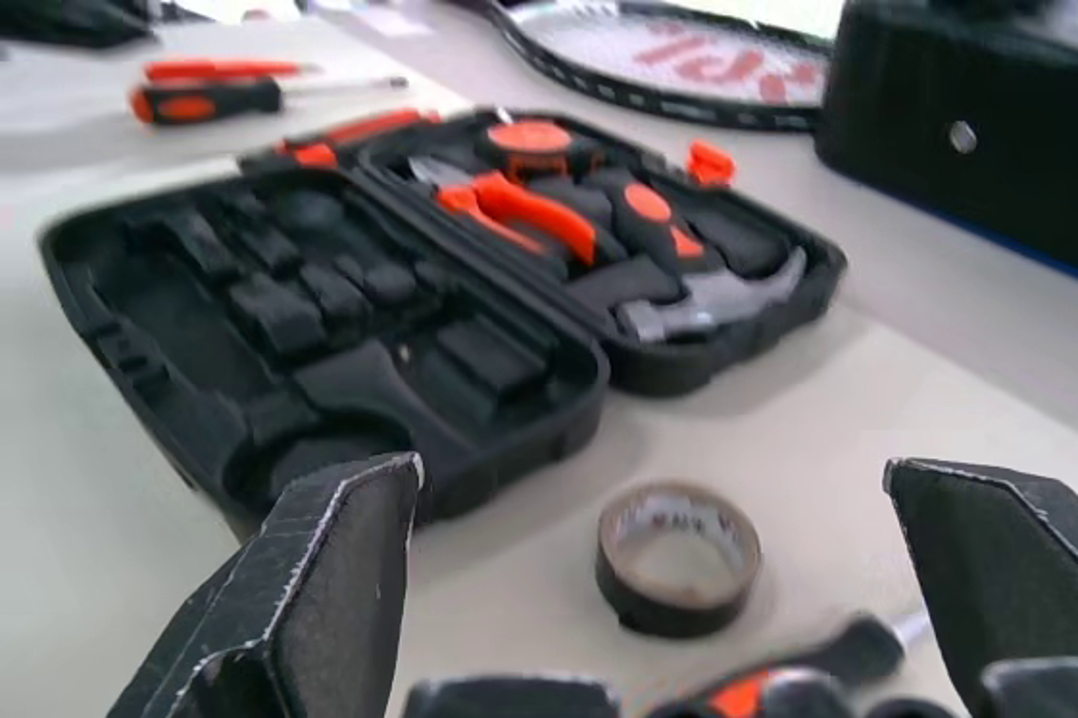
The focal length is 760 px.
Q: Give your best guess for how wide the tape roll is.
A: 4.8 cm, roughly.
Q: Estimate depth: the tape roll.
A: Around 24.0 cm.
